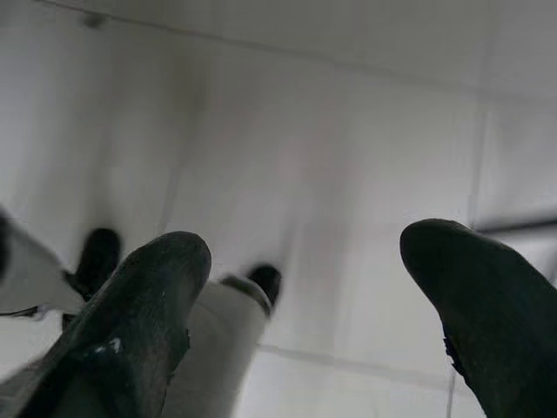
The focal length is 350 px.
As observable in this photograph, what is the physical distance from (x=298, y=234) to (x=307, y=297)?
111mm

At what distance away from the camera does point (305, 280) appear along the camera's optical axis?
62.1cm

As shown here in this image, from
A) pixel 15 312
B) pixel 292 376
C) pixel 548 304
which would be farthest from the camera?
pixel 292 376

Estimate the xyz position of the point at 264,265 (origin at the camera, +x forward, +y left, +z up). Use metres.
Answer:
(0.618, 0.024, -0.107)

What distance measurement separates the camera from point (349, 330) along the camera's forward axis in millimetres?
608

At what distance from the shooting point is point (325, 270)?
625 mm

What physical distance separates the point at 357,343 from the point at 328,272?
130mm

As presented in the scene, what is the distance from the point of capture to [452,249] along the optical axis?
3.19 inches

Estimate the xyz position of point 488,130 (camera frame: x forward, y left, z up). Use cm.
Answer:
(70.4, -42.3, 14.8)

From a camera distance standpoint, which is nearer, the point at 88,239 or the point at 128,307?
the point at 128,307

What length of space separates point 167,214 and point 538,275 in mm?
637

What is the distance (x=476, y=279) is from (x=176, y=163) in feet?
2.255

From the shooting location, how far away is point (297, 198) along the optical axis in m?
0.651

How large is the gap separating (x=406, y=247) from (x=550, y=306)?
42 mm

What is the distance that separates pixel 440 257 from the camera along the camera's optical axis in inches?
3.27

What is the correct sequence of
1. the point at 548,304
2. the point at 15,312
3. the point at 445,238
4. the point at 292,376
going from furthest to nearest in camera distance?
the point at 292,376
the point at 15,312
the point at 445,238
the point at 548,304

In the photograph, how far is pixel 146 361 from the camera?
6.3 cm

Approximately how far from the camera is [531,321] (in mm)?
59

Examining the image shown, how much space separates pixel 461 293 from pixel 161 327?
0.061m

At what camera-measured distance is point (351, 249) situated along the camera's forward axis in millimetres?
632

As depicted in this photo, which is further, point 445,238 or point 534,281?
point 445,238

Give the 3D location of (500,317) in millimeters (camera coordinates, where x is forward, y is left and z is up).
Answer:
(63, -40, -20)

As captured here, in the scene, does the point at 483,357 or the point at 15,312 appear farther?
the point at 15,312
